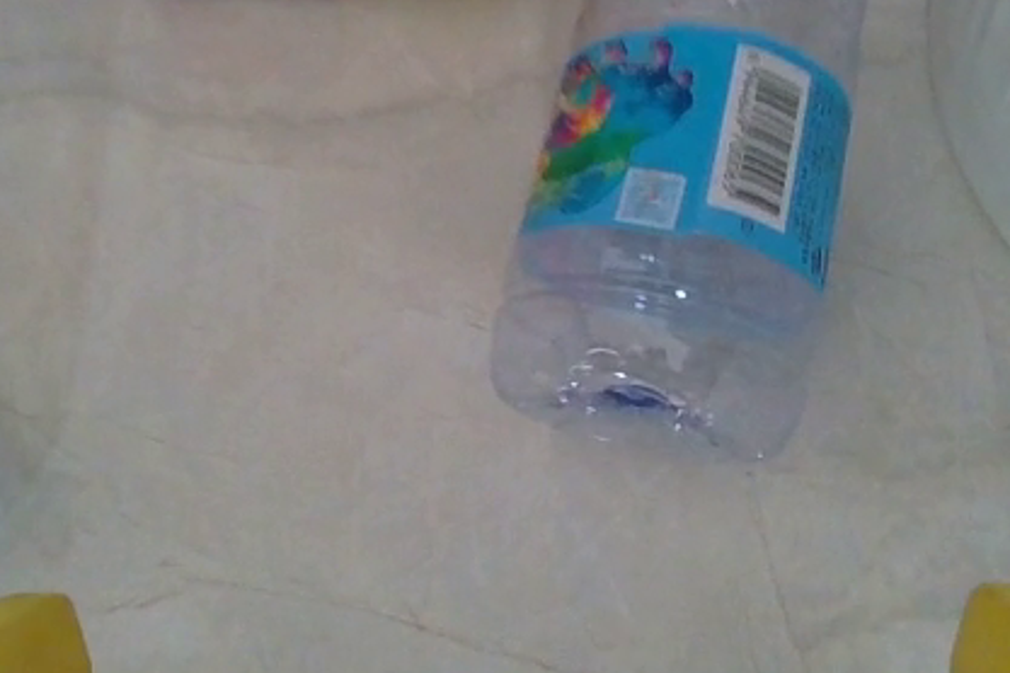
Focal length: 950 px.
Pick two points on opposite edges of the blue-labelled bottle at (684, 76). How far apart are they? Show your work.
True span: about 6.2 cm
Edge pixels: (576, 54), (848, 110)
Span in pixels = sqrt((848 - 576)^2 + (110 - 54)^2) = 278 px
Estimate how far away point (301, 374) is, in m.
0.273
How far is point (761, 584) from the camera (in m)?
0.227
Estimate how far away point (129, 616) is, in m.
0.260
